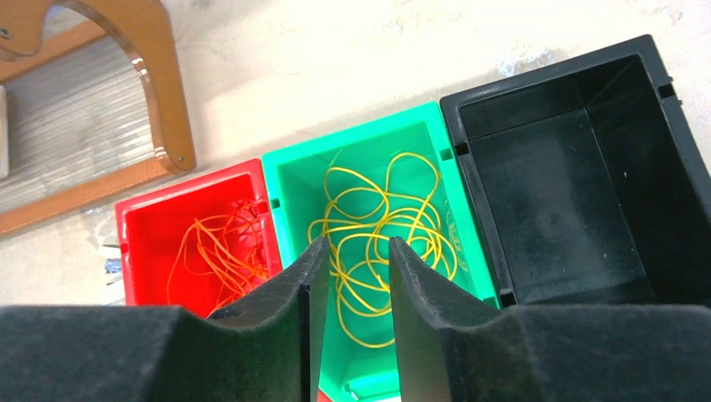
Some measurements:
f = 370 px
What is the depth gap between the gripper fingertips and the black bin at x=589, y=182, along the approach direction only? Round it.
10 cm
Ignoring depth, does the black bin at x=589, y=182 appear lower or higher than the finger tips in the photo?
Higher
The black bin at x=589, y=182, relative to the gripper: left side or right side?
Right
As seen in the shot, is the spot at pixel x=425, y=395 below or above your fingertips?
Below
